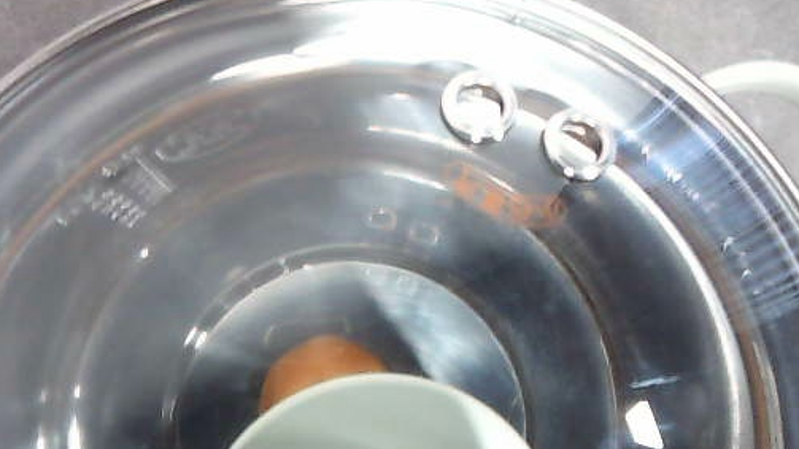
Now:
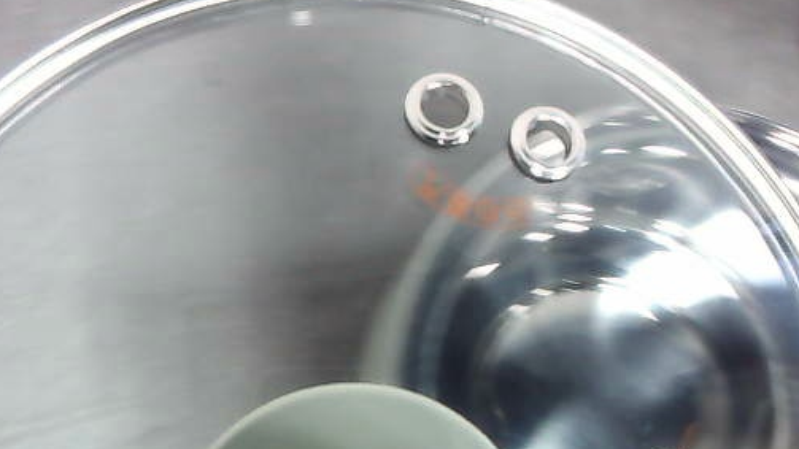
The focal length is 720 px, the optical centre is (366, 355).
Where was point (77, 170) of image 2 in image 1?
out of view
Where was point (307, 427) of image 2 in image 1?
moved
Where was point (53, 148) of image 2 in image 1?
out of view
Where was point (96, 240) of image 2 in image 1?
out of view
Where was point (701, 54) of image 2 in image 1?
out of view
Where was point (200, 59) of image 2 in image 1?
out of view
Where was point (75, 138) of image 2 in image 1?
out of view
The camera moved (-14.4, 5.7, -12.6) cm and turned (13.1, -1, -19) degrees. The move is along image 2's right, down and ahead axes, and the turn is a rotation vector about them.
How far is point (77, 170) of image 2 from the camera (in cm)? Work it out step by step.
Match in image 1: out of view, so can't triangulate
Estimated depth ≈ 42.9 cm
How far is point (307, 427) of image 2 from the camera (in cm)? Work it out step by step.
Match in image 1: it moved, so can't triangulate
Estimated depth ≈ 11.3 cm
